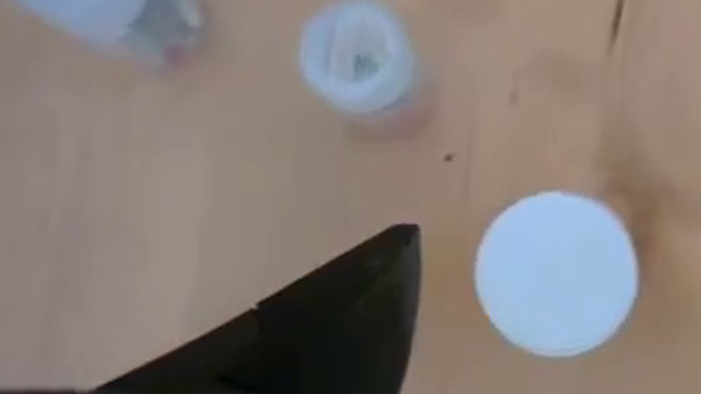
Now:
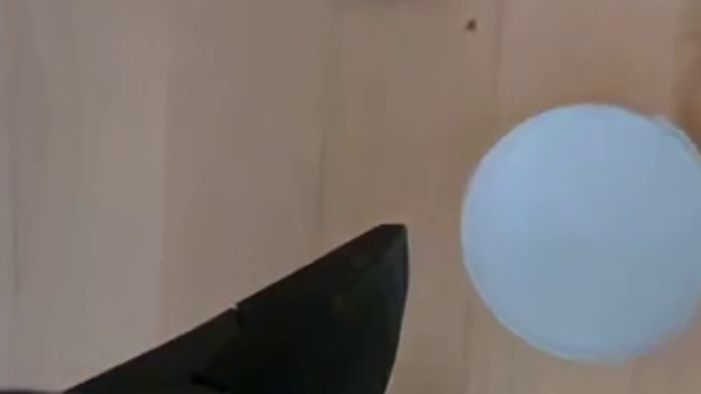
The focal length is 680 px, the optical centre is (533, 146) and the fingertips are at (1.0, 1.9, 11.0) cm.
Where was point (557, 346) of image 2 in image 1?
[534, 345]
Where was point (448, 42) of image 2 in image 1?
[433, 168]
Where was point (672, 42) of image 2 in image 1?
[589, 170]
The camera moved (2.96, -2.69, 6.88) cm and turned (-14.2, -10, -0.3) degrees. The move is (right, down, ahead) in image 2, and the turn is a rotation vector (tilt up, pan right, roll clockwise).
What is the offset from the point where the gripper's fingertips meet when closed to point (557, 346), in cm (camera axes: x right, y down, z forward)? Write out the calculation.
Match in image 1: (534, 345)
Lens distortion: small
Without the rotation = (534, 345) rotated by (14.2, 10, 0.3) degrees = (651, 173)
Parallax in y = 173 − 346 = -173 px
Pixels from centre = 173 − 146 = 27 px
Depth = (focal length × move down − pixels from centre × move ahead) / parallax = (680 × (-2.69) − 27 × 6.88) / (-173) = (-1829.2 − 185.76) / (-173) = -2014.96 / (-173) = 11.6 cm
Right of the camera = (x − centre x) × depth / focal length = (557 − 533) × 11.6 / 680 = 0.4 cm
Down from the camera = (y − centre y) × depth / focal length = (346 − 146) × 11.6 / 680 = 3.4 cm
From the fingertips = (right, down, depth) − fingertips = (0.4, 3.4, 11.6) − (1.0, 1.9, 11.0) = (-0.6, 1.5, 0.6) cm
Would closing now pinch that exact spot? maybe
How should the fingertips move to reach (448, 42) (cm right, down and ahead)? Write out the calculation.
Match in image 1: (433, 168)
Lens distortion: small
Without the rotation = (433, 168) rotated by (14.2, 10, 0.3) degrees = (552, -3)
Parallax in x = 552 − 448 = 104 px
Pixels from centre = 552 − 533 = 19 px
Depth = (focal length × move right − pixels from centre × move ahead) / parallax = (680 × 2.96 − 19 × 6.88) / 104 = (2012.8 − 130.72) / 104 = 1882.08 / 104 = 18.1 cm
Right of the camera = (x − centre x) × depth / focal length = (448 − 533) × 18.1 / 680 = -2.3 cm
Down from the camera = (y − centre y) × depth / focal length = (42 − 146) × 18.1 / 680 = -2.8 cm
From the fingertips = (right, down, depth) − fingertips = (-2.3, -2.8, 18.1) − (1.0, 1.9, 11.0) = (-3.3, -4.7, 7.1) cm
Would closing now pinch that exact spot? no
